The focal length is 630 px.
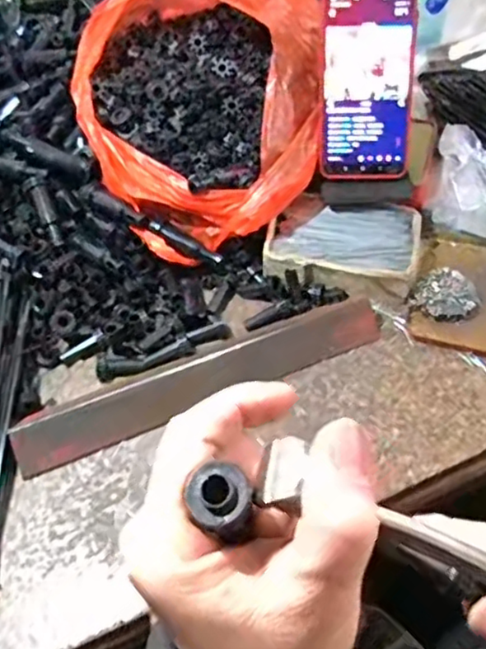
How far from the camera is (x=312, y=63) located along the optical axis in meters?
0.537

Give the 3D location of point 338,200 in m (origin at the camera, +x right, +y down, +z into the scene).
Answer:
(0.085, -0.112, 0.560)

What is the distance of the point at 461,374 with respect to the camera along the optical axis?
499 mm

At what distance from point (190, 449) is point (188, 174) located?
0.381 m

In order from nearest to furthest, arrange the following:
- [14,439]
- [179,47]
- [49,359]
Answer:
1. [14,439]
2. [49,359]
3. [179,47]

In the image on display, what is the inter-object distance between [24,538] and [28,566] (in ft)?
0.063

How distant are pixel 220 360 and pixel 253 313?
0.228 feet

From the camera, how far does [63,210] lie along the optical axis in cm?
56.2

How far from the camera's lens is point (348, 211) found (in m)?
0.559

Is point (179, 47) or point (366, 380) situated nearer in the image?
point (366, 380)

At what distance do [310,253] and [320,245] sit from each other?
0.046 feet

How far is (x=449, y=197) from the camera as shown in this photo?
1.850 feet

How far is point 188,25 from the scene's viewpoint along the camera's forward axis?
0.617 metres

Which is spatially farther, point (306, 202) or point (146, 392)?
point (306, 202)

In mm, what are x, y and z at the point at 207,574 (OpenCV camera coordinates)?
(-10, 70, 189)

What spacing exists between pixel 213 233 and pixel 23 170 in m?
0.183

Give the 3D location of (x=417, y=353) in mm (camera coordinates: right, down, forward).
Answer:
(141, 22, 513)

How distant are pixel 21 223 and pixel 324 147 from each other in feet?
0.893

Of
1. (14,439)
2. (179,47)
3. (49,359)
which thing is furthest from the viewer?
(179,47)

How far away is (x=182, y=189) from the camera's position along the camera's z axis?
0.518 metres

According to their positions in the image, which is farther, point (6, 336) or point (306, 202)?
point (306, 202)

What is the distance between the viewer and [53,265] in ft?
1.724

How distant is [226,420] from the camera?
210mm
